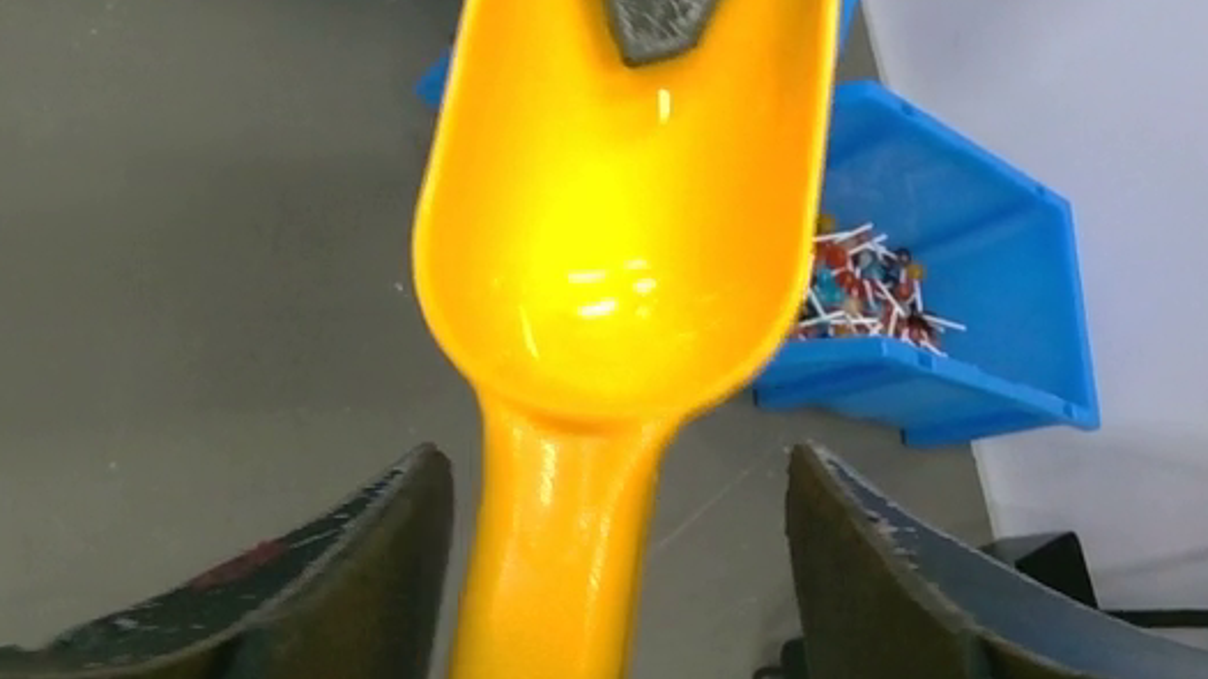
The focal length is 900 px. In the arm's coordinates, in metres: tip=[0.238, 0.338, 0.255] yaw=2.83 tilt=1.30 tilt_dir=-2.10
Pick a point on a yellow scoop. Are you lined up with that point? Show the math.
Yellow scoop: pixel (620, 217)
Spot straight below the gripper: (212, 574)
Gap right in the picture ≈ -0.005 m, after correcting for the viewing angle (in raw pixels, the point is right of the landing spot)
Gap up in the picture ≈ 0.041 m
Picture right, in the arm's axes = (cos(yaw), sin(yaw)) = (cos(2.83), sin(2.83)) = (-0.952, 0.307)
Picture up, in the arm's axes = (-sin(yaw), cos(yaw)) = (-0.307, -0.952)
Move = gap right * picture right + gap up * picture up = -0.005 * (-0.952, 0.307) + 0.041 * (-0.307, -0.952) = (-0.008, -0.041) m
New position = tip + move = (0.238, 0.338) + (-0.008, -0.041) = (0.230, 0.297) m
Length of the move = sqrt((-0.008)^2 + (-0.041)^2) = 0.042 m
Lined up (within 0.02 m)? 0.042 >= 0.02, so no
